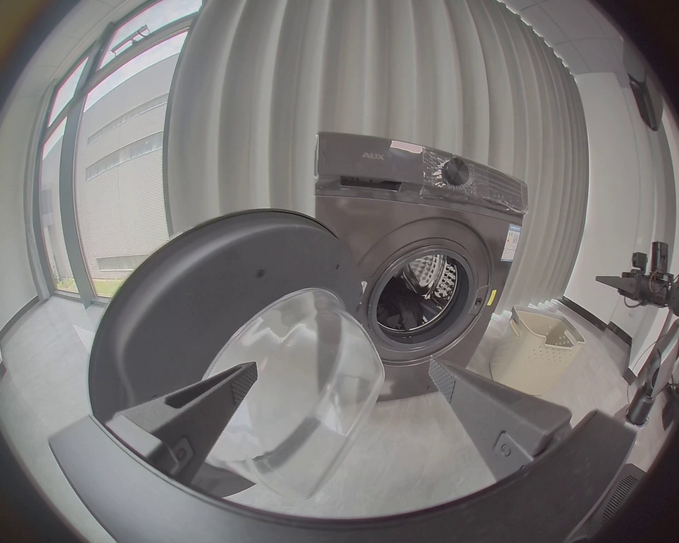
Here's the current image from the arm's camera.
Question: For the spot at (381, 122) and the spot at (260, 286), how much farther from the camera is the first in inches?
Answer: 19.5

Question: Under 3.3 in from the camera, the spot at (226, 319)?
Answer: No.

Question: what's the real distance the spot at (403, 256) to the spot at (215, 332)
I need it in inches.
Answer: 15.0

Question: What's the depth to the spot at (246, 175) in inches?
Answer: 26.0

Question: Find the distance between the spot at (403, 256) and the camera. I need it in inches.
Answer: 15.9

Question: Is the spot at (215, 332) at less than 9.7 in from the camera?
Answer: Yes.

Question: Checking: how far is the spot at (381, 357) from my camera right now in inches?
Answer: 20.5

Question: Straight-line distance, the spot at (226, 319) to the spot at (381, 122) in inches?
Answer: 35.1

